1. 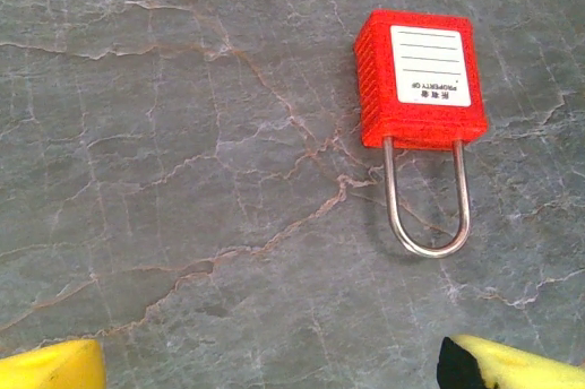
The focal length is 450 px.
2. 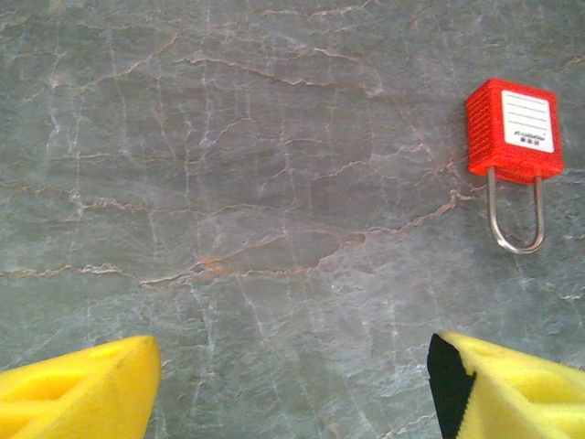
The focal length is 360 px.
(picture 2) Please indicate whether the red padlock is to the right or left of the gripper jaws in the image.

Right.

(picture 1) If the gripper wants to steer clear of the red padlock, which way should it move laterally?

Left.

